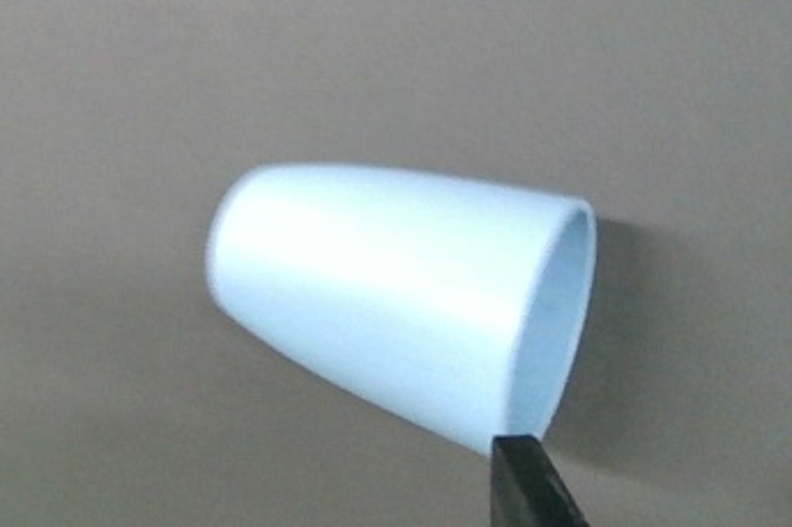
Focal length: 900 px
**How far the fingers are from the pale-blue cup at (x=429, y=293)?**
Straight-line range from the fingertips to the pale-blue cup at (x=429, y=293): 91 millimeters.

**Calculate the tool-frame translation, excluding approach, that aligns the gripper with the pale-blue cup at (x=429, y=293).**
The in-plane displacement from the gripper axis to the pale-blue cup at (x=429, y=293) amounts to 47 millimeters to the right and 20 millimeters up.

